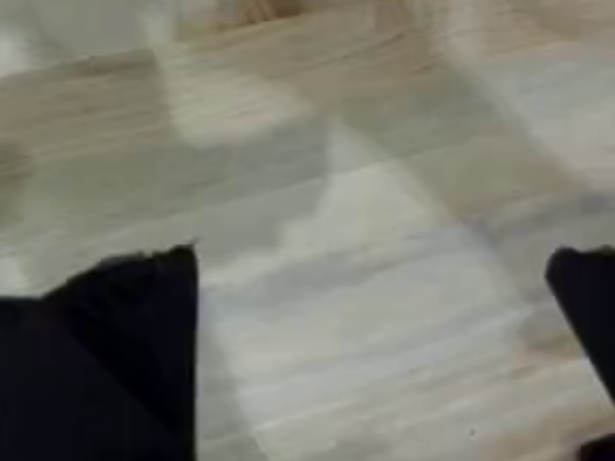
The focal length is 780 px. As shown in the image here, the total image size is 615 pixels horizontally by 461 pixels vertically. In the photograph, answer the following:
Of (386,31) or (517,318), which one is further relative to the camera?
(517,318)

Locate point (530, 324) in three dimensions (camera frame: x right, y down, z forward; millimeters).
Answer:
(141, 60, 529)

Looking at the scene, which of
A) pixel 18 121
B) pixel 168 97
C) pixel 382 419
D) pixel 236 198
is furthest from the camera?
pixel 382 419

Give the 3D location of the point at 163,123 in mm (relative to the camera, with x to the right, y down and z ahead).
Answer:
(-77, -58, 412)

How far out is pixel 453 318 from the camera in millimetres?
507

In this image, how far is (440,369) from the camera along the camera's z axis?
20.14 inches

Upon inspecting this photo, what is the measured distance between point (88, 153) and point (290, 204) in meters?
0.119

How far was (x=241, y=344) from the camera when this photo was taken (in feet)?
1.499

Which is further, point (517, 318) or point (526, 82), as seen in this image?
point (517, 318)

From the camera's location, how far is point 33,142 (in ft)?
1.273

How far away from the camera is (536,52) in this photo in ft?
1.596

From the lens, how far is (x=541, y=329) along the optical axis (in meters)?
0.533

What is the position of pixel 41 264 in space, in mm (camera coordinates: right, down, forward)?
(-142, 19, 403)

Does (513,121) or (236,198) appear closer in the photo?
(236,198)

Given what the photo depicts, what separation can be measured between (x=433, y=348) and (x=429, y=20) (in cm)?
20.0

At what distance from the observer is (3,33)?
1.218 feet

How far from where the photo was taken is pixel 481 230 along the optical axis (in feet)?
1.640

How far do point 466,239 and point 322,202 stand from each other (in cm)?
9.9

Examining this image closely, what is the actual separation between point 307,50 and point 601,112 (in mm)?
199

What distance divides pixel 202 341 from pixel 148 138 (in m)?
0.122

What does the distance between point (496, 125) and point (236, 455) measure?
25.2 centimetres

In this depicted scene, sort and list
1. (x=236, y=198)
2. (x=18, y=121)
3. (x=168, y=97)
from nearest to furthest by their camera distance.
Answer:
(x=18, y=121)
(x=168, y=97)
(x=236, y=198)

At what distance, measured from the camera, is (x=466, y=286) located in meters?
0.505
